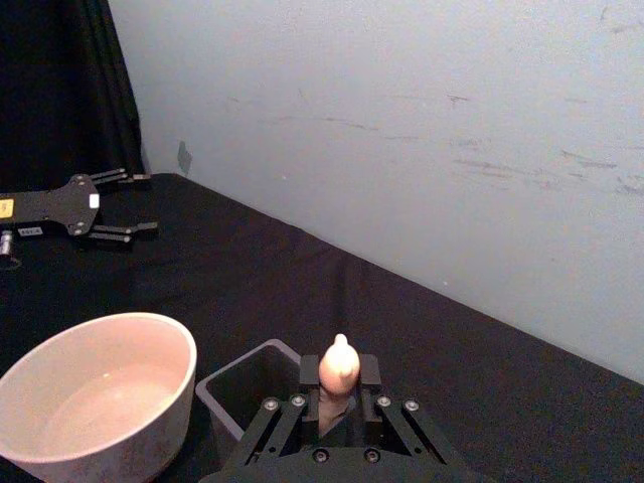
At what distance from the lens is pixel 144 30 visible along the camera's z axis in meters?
0.780

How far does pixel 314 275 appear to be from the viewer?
0.506 m

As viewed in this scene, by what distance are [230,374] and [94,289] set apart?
0.370m

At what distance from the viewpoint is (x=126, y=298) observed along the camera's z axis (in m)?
0.472

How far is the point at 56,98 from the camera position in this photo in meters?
0.868

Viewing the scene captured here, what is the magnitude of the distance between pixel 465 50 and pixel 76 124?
894 millimetres

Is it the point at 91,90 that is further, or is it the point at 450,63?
the point at 91,90

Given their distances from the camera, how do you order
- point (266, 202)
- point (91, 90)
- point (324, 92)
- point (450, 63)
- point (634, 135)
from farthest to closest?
point (91, 90) > point (266, 202) > point (324, 92) > point (450, 63) > point (634, 135)

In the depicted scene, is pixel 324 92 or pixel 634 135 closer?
pixel 634 135

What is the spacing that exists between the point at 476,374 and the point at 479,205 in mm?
166

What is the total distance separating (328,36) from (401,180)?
0.192m

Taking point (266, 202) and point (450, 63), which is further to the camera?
point (266, 202)

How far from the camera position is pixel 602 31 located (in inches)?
11.39

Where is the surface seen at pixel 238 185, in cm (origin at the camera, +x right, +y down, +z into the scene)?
(-14.8, -10.3, 72.6)

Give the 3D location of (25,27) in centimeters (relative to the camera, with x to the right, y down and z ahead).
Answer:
(-59.4, -43.3, 79.4)

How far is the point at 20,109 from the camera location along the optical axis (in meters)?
0.826

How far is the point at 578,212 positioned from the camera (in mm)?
341

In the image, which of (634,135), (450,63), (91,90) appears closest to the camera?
(634,135)

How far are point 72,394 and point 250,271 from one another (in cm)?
24.7

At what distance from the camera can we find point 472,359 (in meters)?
0.372

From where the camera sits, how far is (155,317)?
0.325 metres

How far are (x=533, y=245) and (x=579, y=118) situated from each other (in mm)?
120

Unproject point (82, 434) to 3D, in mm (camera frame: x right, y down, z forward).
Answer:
(-176, 143, 291)
